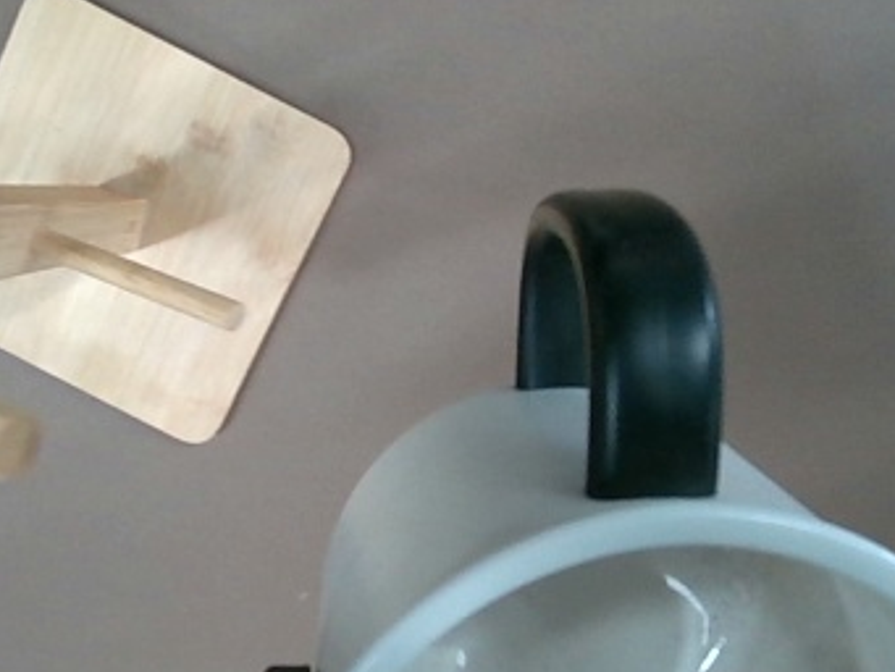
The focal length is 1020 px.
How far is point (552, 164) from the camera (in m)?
0.457
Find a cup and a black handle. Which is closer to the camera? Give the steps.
Cup: at (578, 607), depth ~ 18.4 cm
Black handle: at (620, 324), depth ~ 11.7 cm
Depths: 11.7 < 18.4
Closer: black handle
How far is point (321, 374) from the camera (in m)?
0.481
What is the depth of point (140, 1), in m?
0.455
